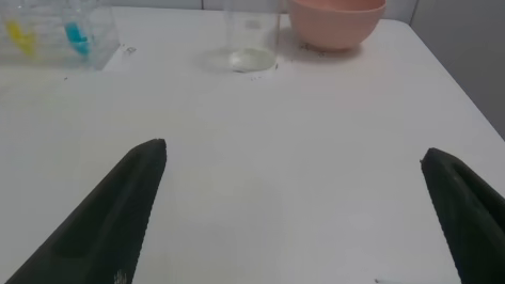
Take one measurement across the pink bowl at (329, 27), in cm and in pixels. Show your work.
Actual size: about 12.7 cm
Edge pixels: (289, 16), (381, 16)
Size in pixels = 381 - 289 = 92 px
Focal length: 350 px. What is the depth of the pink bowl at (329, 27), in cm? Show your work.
Depth = focal length * actual size / size in pixels = 350 * 12.7 / 92 = 48.3 cm
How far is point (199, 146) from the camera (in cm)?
34.8
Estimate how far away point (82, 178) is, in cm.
31.0
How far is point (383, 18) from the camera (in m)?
0.663
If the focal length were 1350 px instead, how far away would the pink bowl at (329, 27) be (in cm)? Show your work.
Depth = focal length * actual size / size in pixels = 1350 * 12.7 / 92 = 186.4 cm
